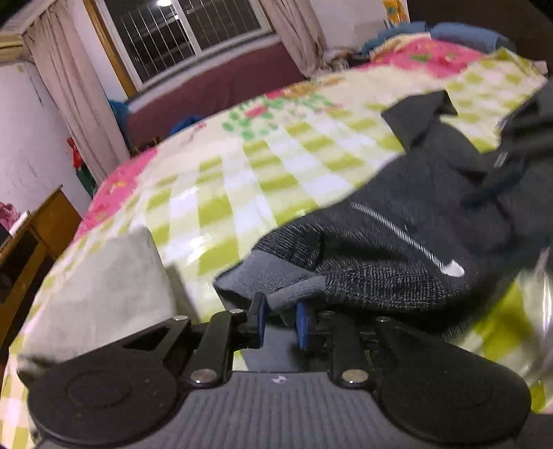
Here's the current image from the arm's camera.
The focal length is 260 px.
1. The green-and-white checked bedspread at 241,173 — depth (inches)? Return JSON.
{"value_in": 18.2}
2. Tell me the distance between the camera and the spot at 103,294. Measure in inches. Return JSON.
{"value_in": 7.7}
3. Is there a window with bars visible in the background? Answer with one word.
Yes
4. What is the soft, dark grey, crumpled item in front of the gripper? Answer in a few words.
A piece of clothing
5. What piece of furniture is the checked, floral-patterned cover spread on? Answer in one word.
Bed
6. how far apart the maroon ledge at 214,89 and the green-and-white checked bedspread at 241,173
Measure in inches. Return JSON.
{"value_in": 69.9}
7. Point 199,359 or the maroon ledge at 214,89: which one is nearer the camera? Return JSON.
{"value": "point 199,359"}
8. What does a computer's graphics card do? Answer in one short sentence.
It produces the images that are shown on the screen.
